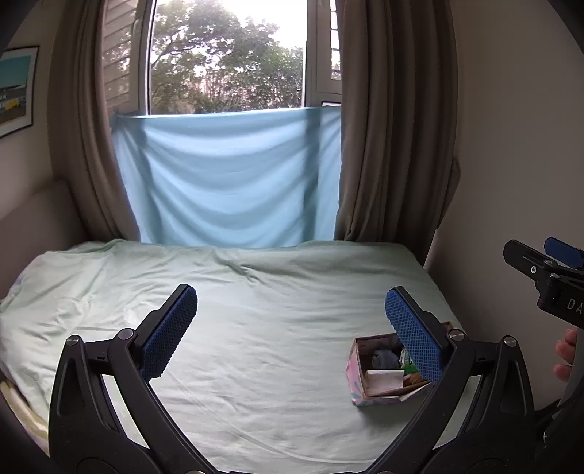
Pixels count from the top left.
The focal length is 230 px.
[request] Give the depth of pixel (419, 118) relative to the camera.
(A) 2202 mm
(B) 796 mm
(C) 1117 mm
(D) 1569 mm
[reply] (B)
[request] Please report the distance between the lens and pixel (248, 273).
(A) 864 mm
(B) 329 mm
(C) 1400 mm
(D) 533 mm
[reply] (A)
[request] Estimate the true distance between pixel (137, 185) and pixel (248, 273).
(A) 3318 mm
(B) 854 mm
(C) 1684 mm
(D) 6538 mm
[reply] (B)
[request] Is pixel (278, 187) further away from the camera than pixel (283, 413)?
(A) Yes
(B) No
[reply] (A)
[request] How far from the camera would you say pixel (441, 215) is?
(A) 927 mm
(B) 436 mm
[reply] (A)
[request] Is pixel (137, 185) nearer to the camera than pixel (204, 358), or the other way round?
(A) pixel (137, 185)
(B) pixel (204, 358)
[reply] (B)
[request] Work out how far pixel (419, 118) is from pixel (278, 187).
(A) 1228 mm
(B) 765 mm
(C) 476 mm
(D) 1971 mm
[reply] (B)
